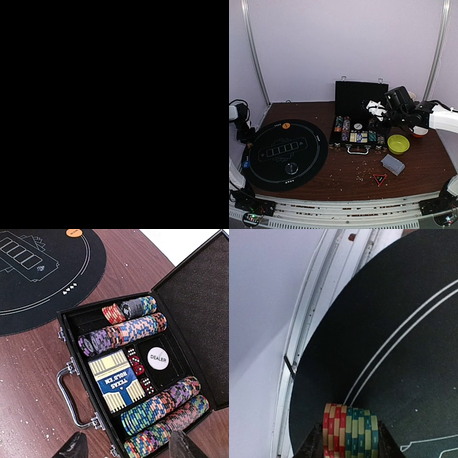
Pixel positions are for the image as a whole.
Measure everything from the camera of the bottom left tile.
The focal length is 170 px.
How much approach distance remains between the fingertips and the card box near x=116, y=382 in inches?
6.5 inches
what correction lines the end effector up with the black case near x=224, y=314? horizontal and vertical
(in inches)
right by 7.0 inches and up by 1.4 inches
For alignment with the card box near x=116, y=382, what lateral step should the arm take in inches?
left by 0.7 inches
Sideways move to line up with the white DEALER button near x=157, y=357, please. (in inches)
right by 2.4 inches
